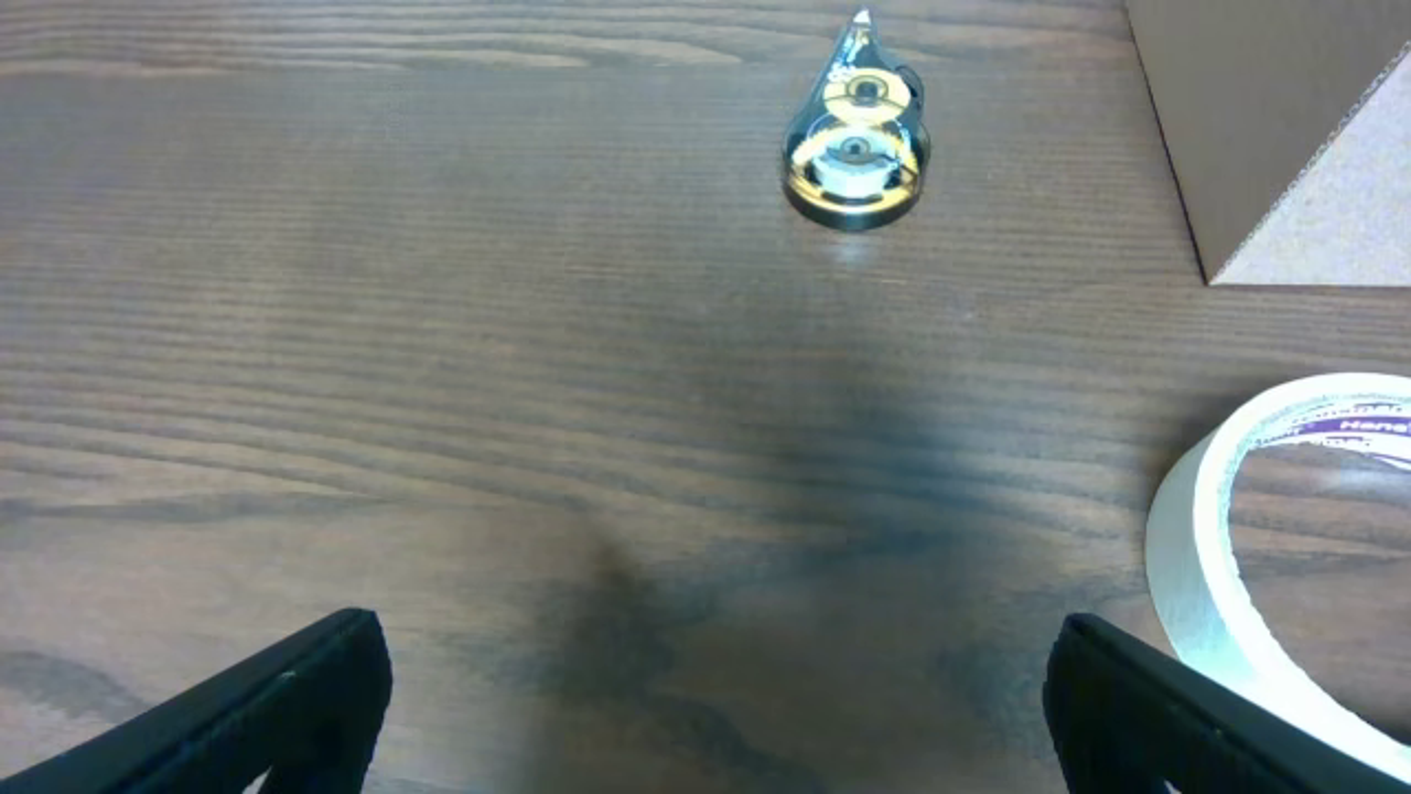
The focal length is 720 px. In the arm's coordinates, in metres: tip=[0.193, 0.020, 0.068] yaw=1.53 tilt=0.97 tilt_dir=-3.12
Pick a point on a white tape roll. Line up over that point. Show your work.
White tape roll: at (1345, 411)
Where the gripper would land: (737, 712)
Gap right in the picture ~ 0.146 m
Gap up in the picture ~ 0.063 m
Picture right, in the arm's axes = (cos(yaw), sin(yaw)) = (cos(1.53), sin(1.53)) = (0.041, 0.999)
Picture up, in the arm's axes = (-sin(yaw), cos(yaw)) = (-0.999, 0.041)
Move = gap right * picture right + gap up * picture up = 0.146 * (0.041, 0.999) + 0.063 * (-0.999, 0.041) = (-0.057, 0.148) m
New position = tip + move = (0.193, 0.020) + (-0.057, 0.148) = (0.136, 0.168) m
Distance to move = sqrt((-0.057)**2 + 0.148**2) = 0.159 m
Already lined up (within 0.02 m)? 0.159 >= 0.02, so no
